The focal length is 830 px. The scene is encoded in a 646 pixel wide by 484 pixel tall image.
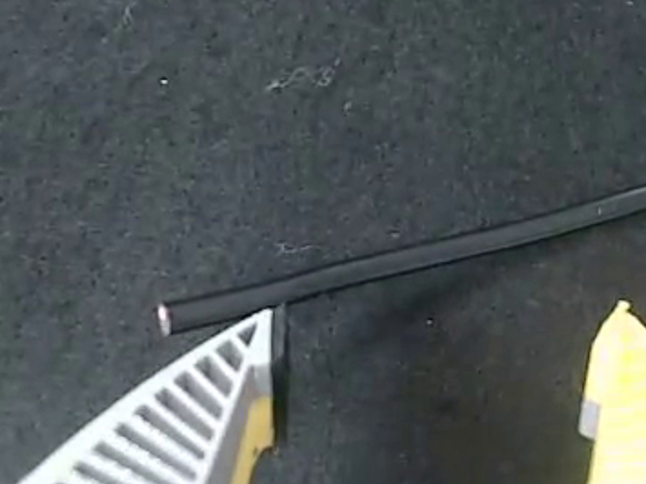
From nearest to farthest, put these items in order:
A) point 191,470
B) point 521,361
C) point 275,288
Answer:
point 191,470
point 275,288
point 521,361

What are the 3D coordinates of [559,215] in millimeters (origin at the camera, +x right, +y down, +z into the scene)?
(47, -5, 166)

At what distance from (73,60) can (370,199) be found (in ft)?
0.23

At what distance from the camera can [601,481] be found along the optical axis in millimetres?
102

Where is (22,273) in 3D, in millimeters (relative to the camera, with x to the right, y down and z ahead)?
(-60, 6, 167)

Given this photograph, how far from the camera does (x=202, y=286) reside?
0.17m

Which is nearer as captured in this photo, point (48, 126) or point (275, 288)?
point (275, 288)

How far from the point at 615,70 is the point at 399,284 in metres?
0.06

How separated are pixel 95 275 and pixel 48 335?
1.5cm

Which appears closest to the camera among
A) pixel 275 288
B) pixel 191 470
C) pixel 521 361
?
pixel 191 470

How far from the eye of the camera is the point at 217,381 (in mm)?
113

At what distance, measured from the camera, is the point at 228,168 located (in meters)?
0.17

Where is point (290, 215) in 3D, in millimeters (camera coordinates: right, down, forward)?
(-7, -5, 168)

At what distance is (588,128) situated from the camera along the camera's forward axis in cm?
17.0

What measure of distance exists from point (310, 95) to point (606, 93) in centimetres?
6.2

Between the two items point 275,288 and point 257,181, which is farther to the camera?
point 257,181

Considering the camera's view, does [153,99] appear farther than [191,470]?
Yes

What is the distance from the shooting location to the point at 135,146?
0.17m

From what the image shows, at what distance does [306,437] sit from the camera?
0.16 metres

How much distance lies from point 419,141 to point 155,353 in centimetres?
6.8

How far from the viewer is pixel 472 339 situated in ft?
0.54

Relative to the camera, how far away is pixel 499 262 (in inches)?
6.54

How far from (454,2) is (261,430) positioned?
0.10 m
